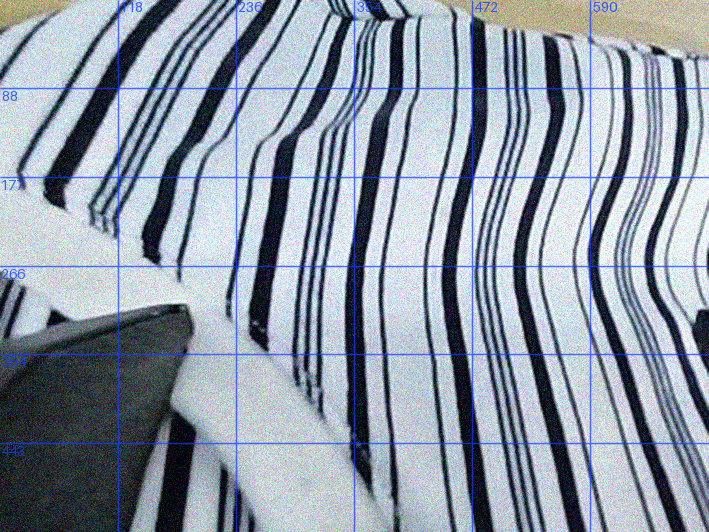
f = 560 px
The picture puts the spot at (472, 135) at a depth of 158 millimetres.
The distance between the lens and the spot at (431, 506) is 113 millimetres.
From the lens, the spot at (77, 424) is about 75 millimetres away.
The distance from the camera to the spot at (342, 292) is 132 millimetres.
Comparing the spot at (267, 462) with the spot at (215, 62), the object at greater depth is the spot at (215, 62).
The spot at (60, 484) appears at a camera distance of 72 millimetres.
